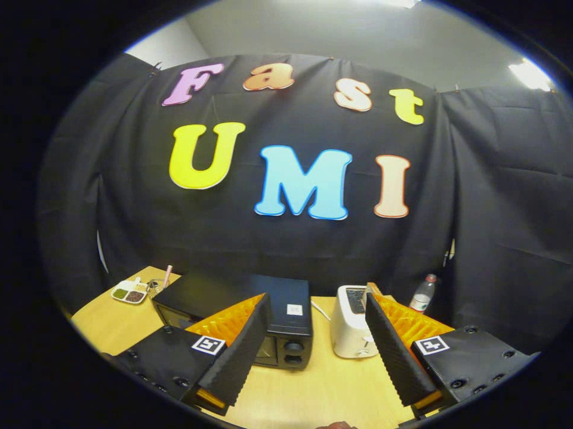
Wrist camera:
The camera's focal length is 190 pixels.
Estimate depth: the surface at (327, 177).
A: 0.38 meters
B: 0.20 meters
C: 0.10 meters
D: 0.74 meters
D
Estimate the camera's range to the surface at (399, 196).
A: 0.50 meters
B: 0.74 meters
B
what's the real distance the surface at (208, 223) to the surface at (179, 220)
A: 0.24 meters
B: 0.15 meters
B
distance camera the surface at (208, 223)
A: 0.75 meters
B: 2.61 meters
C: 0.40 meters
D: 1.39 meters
A
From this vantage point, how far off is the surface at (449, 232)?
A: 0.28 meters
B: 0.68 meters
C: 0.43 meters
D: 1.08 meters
B
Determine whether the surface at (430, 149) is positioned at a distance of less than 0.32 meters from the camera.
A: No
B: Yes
A
